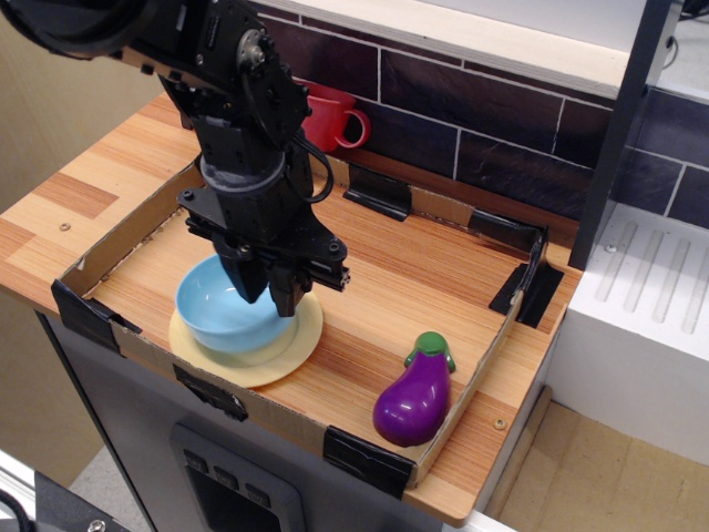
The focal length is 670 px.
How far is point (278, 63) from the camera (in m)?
0.279
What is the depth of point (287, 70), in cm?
30.7
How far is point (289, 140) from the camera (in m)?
0.310
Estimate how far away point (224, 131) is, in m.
0.290
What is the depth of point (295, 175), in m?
0.344
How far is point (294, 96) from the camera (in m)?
0.302
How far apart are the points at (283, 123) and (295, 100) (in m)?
0.014
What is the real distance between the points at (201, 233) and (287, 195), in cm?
7.0
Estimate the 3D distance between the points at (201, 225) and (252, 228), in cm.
5.2
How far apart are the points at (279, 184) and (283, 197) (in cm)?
1.0
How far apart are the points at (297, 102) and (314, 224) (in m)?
0.070
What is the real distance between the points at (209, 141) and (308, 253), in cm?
7.7
